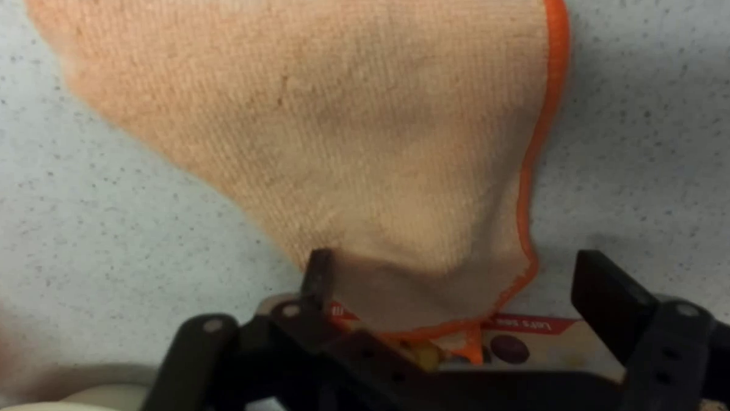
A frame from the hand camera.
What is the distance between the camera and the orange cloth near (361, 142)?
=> Seen from the camera, the orange cloth near (361, 142) lies at a depth of 15.5 centimetres.
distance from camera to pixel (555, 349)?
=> Looking through the camera, pixel (555, 349) is about 19.0 centimetres away.
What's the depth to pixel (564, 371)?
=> From the lens, pixel (564, 371) is about 9.6 centimetres away.
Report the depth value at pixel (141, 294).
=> Relative to the camera, pixel (141, 294) sits at a depth of 20.8 centimetres.
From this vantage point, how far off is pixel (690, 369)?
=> The camera is separated from pixel (690, 369) by 8.7 centimetres.
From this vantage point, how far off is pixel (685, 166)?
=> From where the picture was taken, pixel (685, 166) is about 16.2 centimetres away.
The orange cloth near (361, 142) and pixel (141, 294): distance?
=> The real-world distance between the orange cloth near (361, 142) and pixel (141, 294) is approximately 13.2 centimetres.
